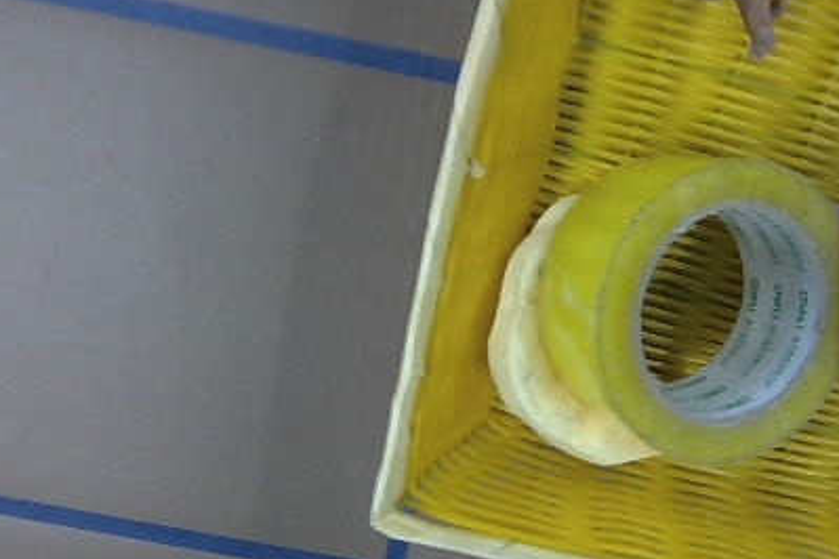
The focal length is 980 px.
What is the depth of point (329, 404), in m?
0.440
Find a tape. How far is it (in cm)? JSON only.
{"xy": [766, 383], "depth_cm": 36.5}
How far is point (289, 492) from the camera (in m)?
0.454
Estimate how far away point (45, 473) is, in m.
0.451
